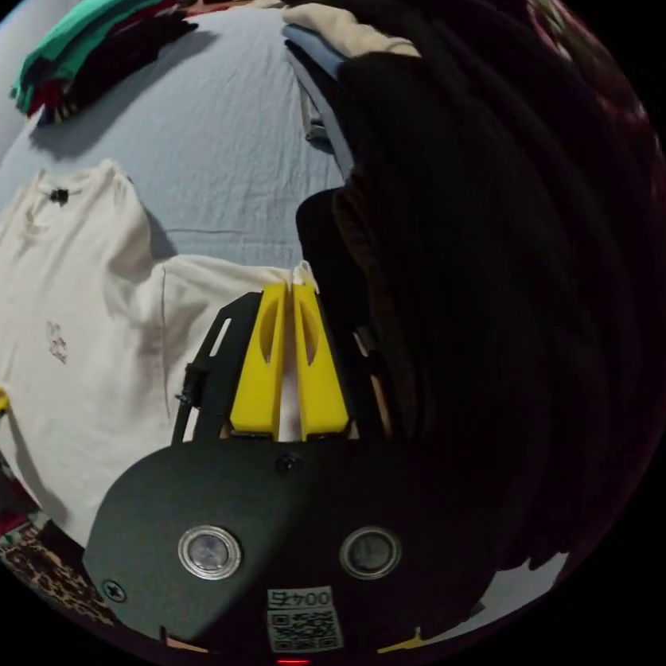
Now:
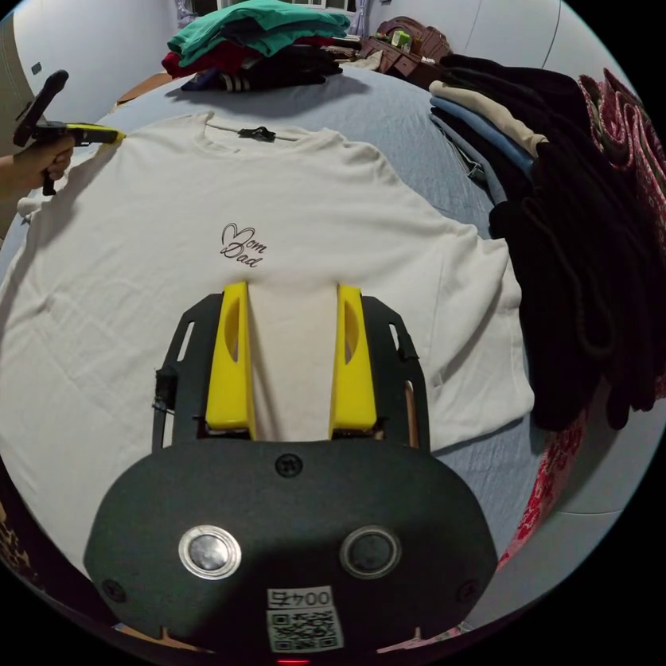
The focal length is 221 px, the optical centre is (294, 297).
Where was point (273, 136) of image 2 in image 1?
[66, 194]
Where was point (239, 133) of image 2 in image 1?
[51, 198]
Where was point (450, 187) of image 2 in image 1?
[255, 177]
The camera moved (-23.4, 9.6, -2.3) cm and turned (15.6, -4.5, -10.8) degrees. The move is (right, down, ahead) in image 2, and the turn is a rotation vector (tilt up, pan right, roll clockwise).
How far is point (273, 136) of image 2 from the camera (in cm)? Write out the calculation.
Match in image 1: (66, 194)
Lens distortion: too large to triangulate
Depth: about 26.8 cm
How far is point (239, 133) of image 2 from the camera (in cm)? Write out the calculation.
Match in image 1: (51, 198)
Lens distortion: too large to triangulate
Depth: about 27.4 cm
